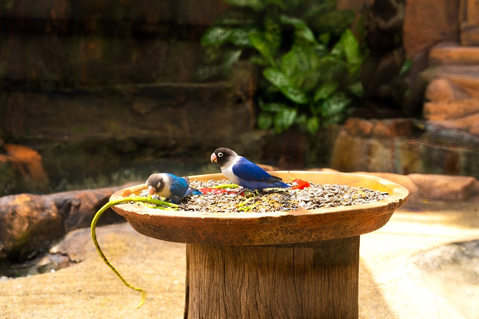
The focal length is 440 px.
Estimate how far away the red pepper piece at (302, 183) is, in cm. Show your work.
Endpoints: (292, 183), (310, 183)
Real span ≈ 9.2 cm
Span in the image = 310 − 292 = 18 px
Distance = focal length × real span / span in the image = 440 × 9.2 / 18 = 224.9 cm
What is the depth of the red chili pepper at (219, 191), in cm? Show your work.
Endpoints: (199, 190), (238, 191)
Real span ≈ 19.7 cm
Span in the image = √((238 − 199)² + (191 − 190)²) = 39 px
Distance = focal length × real span / span in the image = 440 × 19.7 / 39 = 222.3 cm
